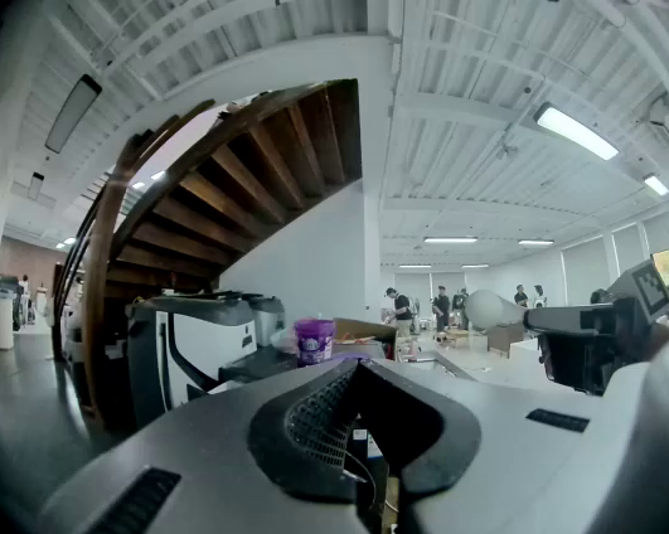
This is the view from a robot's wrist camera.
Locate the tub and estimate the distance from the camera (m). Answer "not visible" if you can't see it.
[316, 341], 0.68 metres
